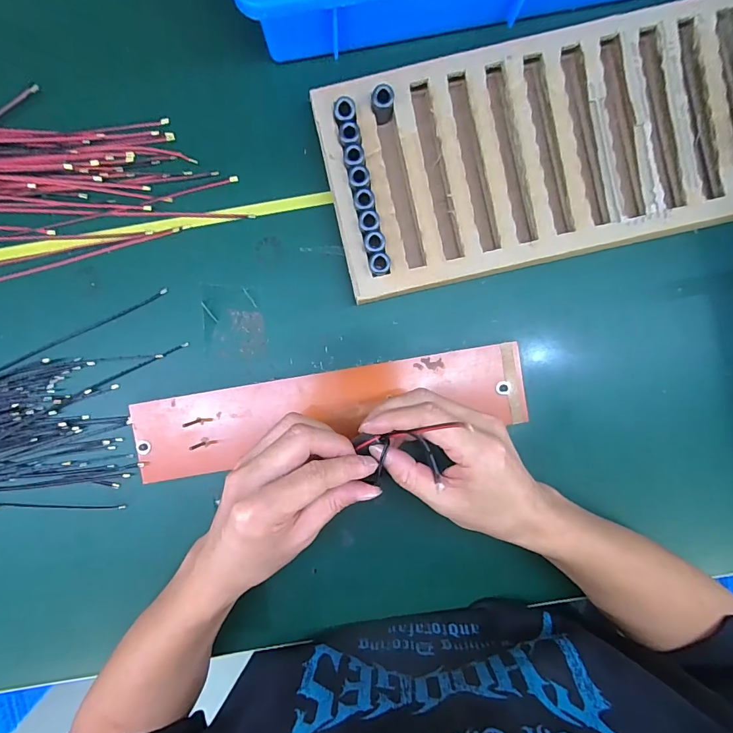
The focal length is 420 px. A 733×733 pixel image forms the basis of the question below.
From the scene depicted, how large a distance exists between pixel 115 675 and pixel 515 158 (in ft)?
1.718

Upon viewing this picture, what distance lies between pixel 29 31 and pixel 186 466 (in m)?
0.396

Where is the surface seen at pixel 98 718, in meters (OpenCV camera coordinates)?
(-0.205, 0.269, 0.289)

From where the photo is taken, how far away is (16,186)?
1.194 feet

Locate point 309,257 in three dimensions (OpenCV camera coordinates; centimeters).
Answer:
(-5.2, -9.5, 38.0)

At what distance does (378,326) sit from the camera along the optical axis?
0.378 m

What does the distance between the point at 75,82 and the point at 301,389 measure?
0.327 metres

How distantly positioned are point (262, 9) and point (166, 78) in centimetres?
11.9

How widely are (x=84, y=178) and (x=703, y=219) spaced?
521 mm

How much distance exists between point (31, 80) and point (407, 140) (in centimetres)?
32.5

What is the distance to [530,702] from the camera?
245 millimetres

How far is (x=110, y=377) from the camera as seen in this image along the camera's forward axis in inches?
14.35

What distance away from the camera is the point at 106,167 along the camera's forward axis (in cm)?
36.7

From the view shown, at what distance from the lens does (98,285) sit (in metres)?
0.369

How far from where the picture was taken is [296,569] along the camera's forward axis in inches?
14.51

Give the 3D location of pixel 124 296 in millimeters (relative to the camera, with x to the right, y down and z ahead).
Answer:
(-217, -61, 371)

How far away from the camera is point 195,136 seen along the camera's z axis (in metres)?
0.376

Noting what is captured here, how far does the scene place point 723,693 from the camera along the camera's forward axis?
259 mm
